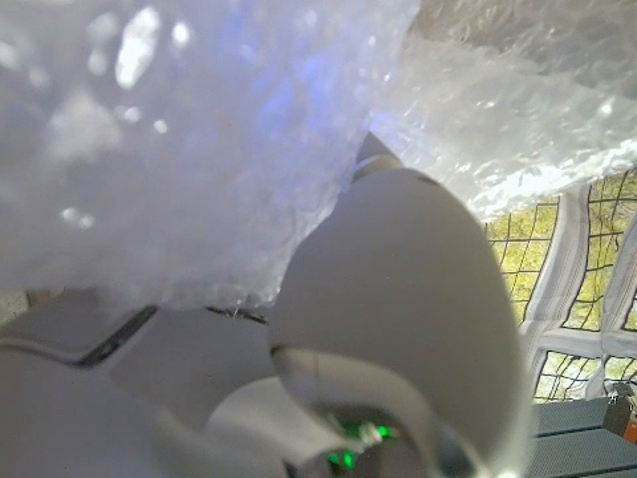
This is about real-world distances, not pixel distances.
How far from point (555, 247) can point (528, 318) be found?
164 mm

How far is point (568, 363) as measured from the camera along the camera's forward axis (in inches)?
33.16

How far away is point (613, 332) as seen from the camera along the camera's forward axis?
848 mm

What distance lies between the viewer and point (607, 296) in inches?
32.19

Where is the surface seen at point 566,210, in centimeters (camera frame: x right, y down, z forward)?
(50.8, -5.3, 69.2)

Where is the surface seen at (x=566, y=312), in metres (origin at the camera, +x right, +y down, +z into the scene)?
(0.578, 0.164, 0.778)

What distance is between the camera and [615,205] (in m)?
0.779

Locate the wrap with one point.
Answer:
(118, 148)

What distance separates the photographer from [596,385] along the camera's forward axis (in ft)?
2.964

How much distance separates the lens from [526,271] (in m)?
0.702

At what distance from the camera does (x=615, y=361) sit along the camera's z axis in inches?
34.95

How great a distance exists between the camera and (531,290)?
0.725 metres
